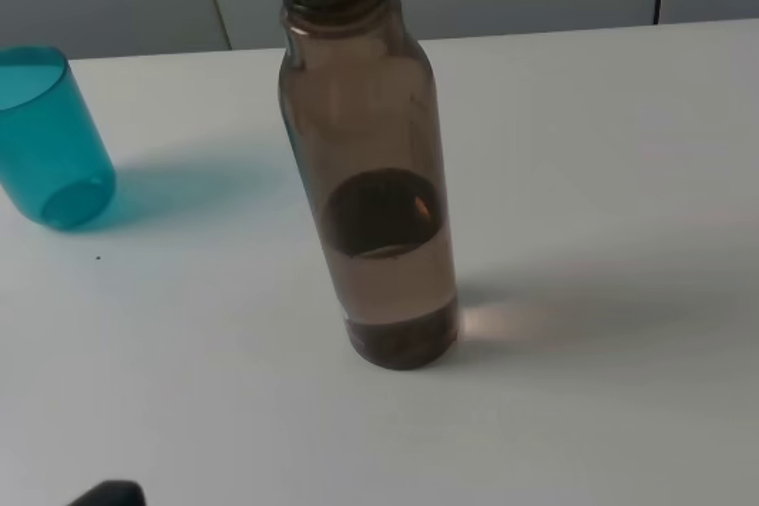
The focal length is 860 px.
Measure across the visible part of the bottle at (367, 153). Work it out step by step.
True size ≈ 6.0 cm
Opposite edges: (297, 161), (440, 146)
Size in pixels = √((440 − 297)² + (161 − 146)²) = 144 px
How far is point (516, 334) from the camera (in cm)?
46.4
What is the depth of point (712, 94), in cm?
59.7
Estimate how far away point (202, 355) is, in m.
0.464
